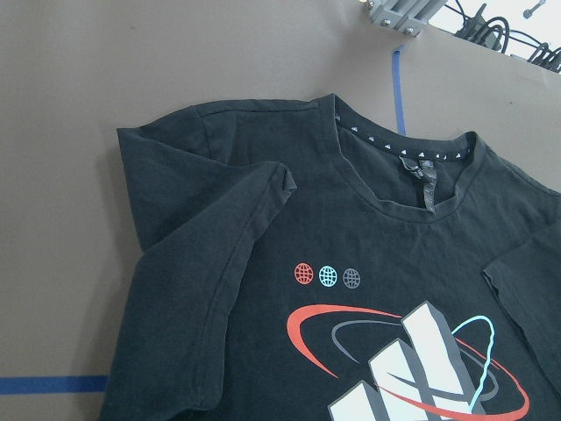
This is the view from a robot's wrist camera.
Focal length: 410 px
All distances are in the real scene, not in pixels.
point-to-point distance the spot at (498,288)–the spot at (143,53): 41.0 centimeters
distance the spot at (173,75) to the spot at (171,129): 5.6 centimeters
farther target (the spot at (41,265), the spot at (252,217)): the spot at (252,217)
the spot at (93,336) camera depth: 27.5 centimeters
spatial distance the spot at (41,265) to the spot at (252,217): 15.1 centimeters
the spot at (498,288) camera range: 41.9 centimeters
the spot at (173,75) camera depth: 35.5 centimeters
lens-to-spot at (143,53) distance: 34.9 centimeters
